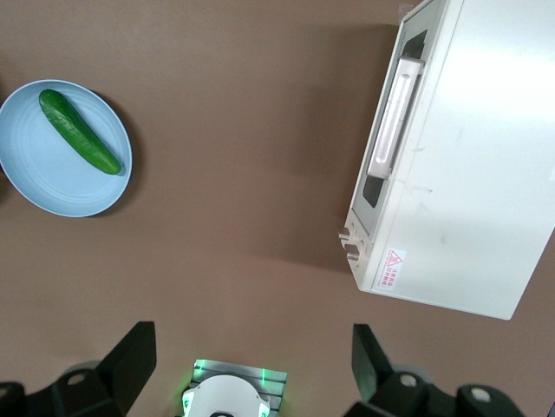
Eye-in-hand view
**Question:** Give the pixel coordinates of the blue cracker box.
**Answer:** not in view

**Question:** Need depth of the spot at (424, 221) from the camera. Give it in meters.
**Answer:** 0.39 m

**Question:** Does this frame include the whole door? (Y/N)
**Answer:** Y

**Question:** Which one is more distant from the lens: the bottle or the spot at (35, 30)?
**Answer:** not in frame

